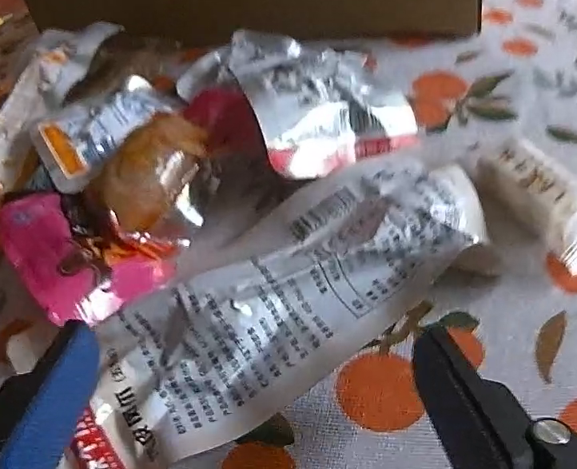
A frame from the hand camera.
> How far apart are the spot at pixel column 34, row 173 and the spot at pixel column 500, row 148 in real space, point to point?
8.1 inches
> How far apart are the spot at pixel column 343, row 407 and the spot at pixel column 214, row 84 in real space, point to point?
6.6 inches
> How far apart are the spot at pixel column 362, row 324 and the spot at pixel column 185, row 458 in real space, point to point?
2.5 inches
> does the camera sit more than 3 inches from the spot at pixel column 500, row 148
yes
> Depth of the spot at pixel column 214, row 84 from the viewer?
9.2 inches
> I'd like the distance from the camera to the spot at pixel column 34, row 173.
8.4 inches
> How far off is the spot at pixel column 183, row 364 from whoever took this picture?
5.5 inches
